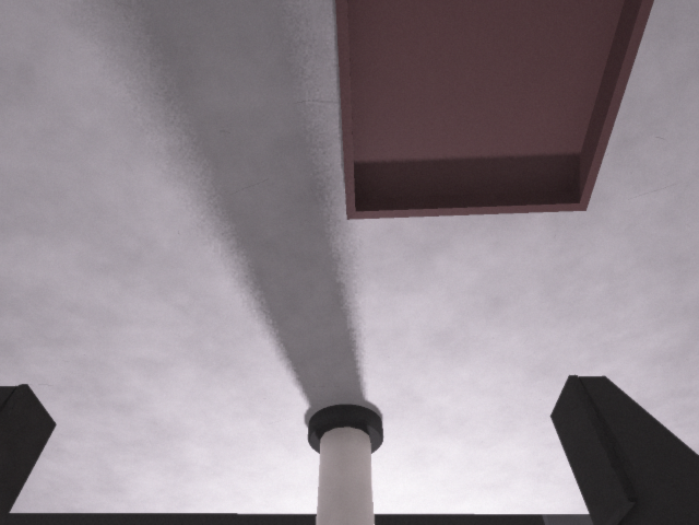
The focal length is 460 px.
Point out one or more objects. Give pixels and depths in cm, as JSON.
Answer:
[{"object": "tray", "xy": [480, 102], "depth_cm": 31.4}]

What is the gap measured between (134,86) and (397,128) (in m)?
0.180

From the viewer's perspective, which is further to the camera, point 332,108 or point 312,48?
point 332,108

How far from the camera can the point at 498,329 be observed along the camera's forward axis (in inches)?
17.92

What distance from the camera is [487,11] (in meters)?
0.280

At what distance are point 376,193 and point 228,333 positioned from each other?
0.212 m

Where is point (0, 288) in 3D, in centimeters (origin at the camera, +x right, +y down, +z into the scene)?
(-31.7, 2.3, 41.8)

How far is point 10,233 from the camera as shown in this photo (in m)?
0.382

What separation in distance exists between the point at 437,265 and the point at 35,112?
1.066 feet

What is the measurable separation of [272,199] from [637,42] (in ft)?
0.857

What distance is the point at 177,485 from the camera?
0.644 meters

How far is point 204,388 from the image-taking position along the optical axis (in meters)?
0.511

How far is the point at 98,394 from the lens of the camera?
1.692ft

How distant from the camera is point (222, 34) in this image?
0.290 meters

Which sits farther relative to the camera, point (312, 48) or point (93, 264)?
point (93, 264)

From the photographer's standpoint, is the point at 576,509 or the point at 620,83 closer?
the point at 620,83

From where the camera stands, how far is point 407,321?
447 millimetres

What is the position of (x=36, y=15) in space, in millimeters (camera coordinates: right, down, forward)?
(-192, -151, 283)
